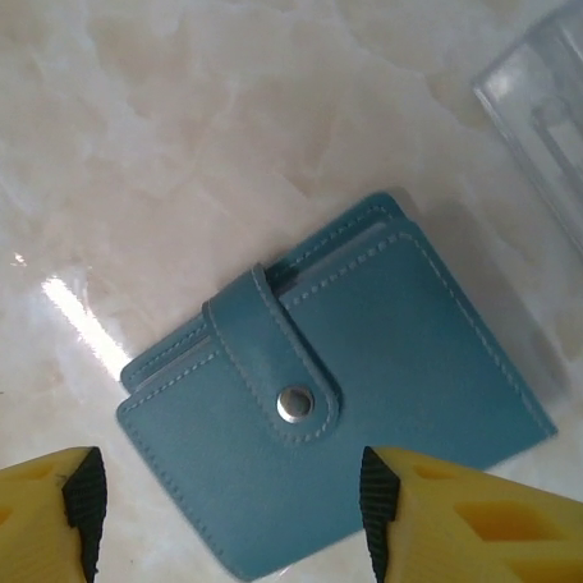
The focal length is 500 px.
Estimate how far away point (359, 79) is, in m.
0.14
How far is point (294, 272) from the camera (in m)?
0.14
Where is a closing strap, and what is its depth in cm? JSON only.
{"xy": [251, 327], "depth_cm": 13.9}
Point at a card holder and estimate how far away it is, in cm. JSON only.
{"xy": [345, 347], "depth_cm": 13.6}
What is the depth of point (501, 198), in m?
0.14
